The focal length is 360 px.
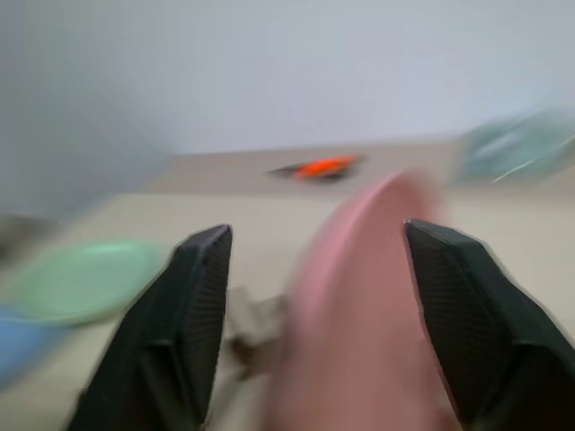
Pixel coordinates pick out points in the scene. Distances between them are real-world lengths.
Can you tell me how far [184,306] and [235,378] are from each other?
26.9cm

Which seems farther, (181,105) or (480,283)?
(181,105)

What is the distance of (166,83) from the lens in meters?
0.802

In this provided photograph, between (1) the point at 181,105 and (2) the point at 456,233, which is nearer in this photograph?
(2) the point at 456,233

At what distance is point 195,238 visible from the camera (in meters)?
0.085

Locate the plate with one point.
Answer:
(359, 305)

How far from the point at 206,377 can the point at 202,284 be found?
0.78 inches

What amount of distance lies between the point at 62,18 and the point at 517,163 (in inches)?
38.41

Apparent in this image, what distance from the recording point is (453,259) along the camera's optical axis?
2.88 inches

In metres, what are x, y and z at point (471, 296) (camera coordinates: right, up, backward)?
(0.036, -0.016, -0.067)

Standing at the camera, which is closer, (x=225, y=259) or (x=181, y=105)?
(x=225, y=259)

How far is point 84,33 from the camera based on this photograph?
0.816 metres

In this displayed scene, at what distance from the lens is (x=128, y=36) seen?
0.780 metres

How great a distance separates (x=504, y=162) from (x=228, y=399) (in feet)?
1.400

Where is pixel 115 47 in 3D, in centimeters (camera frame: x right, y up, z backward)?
(-38.4, 38.6, -80.5)

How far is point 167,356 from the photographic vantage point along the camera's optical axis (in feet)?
0.195

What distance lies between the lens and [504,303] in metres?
0.063

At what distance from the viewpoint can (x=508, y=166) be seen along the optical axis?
1.448 feet
